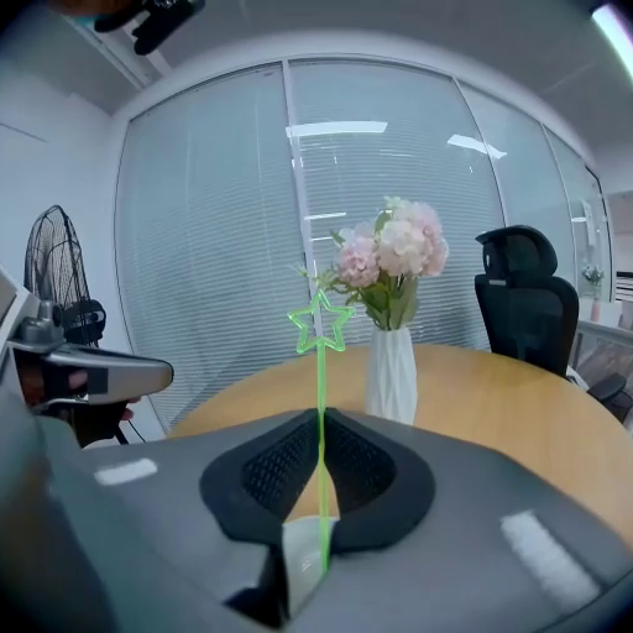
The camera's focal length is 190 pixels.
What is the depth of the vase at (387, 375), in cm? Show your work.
Physical size ≈ 6.1 cm
Opposite edges: (367, 375), (416, 375)
Size in the image = 416 - 367 = 49 px
Distance from the camera = focal length * physical size / size in the image = 190 * 6.1 / 49 = 23.7 cm
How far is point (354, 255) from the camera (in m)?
0.139
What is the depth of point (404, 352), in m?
0.215
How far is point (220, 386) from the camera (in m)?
0.847
